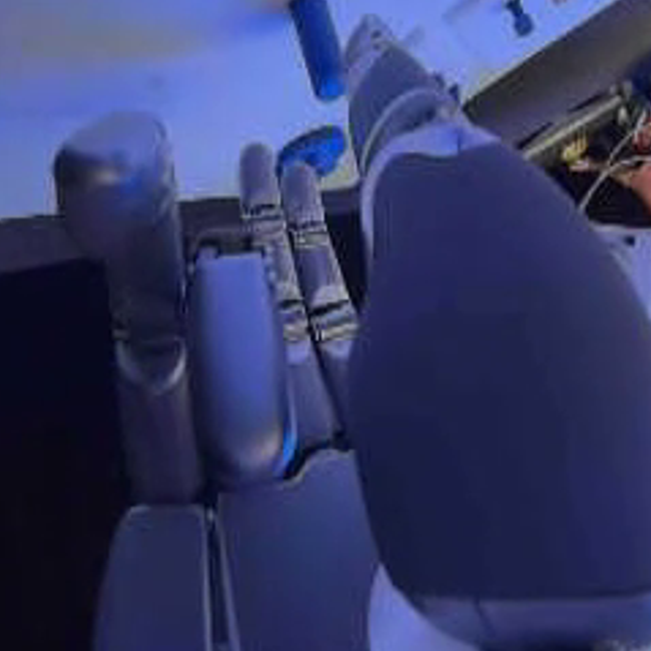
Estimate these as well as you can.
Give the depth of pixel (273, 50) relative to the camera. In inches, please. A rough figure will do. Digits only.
7
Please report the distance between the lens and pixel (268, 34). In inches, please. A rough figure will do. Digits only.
6
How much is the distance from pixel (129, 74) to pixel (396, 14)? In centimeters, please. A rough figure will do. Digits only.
14
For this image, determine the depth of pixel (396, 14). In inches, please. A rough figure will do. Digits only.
7
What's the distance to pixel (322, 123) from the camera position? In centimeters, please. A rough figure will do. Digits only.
26
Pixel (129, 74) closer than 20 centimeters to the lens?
Yes.
